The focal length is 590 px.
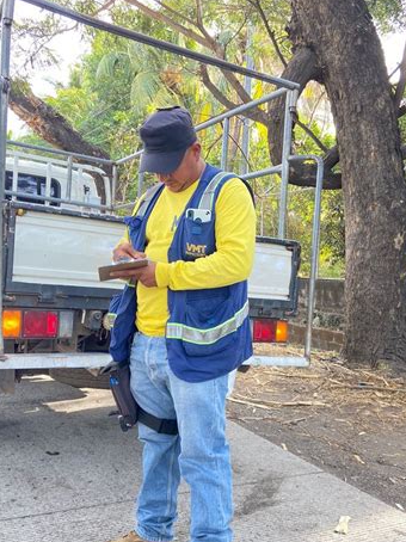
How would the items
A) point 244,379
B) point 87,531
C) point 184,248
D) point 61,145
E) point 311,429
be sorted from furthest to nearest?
point 61,145 > point 244,379 > point 311,429 > point 87,531 > point 184,248

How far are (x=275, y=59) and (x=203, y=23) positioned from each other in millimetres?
5166

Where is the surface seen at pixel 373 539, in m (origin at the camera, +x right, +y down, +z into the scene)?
(0.86, 1.36, 2.92)

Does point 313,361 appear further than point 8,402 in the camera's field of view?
Yes

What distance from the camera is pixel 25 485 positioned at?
3.45 meters

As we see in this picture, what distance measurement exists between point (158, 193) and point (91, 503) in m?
1.78

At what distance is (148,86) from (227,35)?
895 centimetres

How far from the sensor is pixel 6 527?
2887 millimetres

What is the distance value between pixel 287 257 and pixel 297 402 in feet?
6.97

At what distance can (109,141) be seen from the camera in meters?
23.2

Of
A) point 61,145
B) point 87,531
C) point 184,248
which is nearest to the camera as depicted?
point 184,248

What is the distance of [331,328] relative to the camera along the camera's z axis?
10.7m

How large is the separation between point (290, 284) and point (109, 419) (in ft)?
6.56

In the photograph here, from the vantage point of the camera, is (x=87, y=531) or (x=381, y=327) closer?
(x=87, y=531)

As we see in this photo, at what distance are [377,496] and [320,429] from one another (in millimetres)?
1388

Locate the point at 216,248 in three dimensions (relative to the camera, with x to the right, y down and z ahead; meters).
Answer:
(0.05, -0.08, 2.24)

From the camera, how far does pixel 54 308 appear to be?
3360mm

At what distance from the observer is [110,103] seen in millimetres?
29044

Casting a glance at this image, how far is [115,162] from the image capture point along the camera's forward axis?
765 cm

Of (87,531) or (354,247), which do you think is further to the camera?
(354,247)

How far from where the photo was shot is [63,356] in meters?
3.48

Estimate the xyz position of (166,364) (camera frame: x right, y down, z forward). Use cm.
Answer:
(-14, 37, 230)

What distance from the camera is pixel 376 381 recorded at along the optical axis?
6449mm
